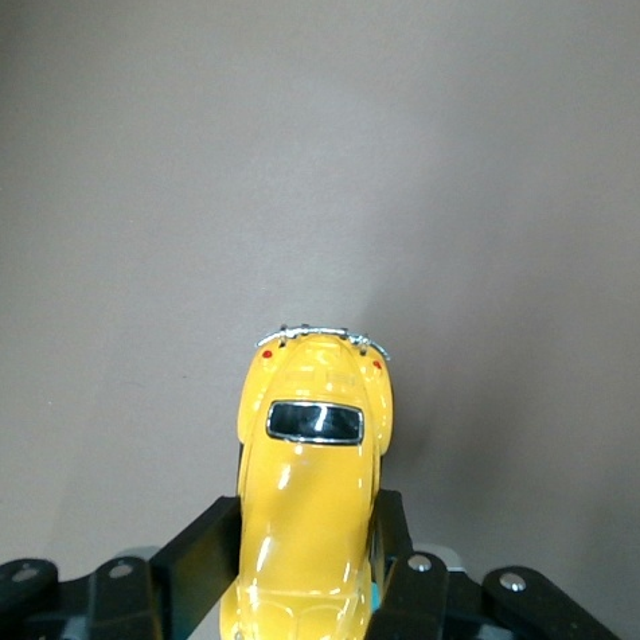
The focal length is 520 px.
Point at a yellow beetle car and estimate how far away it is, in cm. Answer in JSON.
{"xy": [316, 398], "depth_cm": 14.7}
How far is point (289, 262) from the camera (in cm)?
34.1
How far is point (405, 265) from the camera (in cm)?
33.9
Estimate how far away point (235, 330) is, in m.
0.34
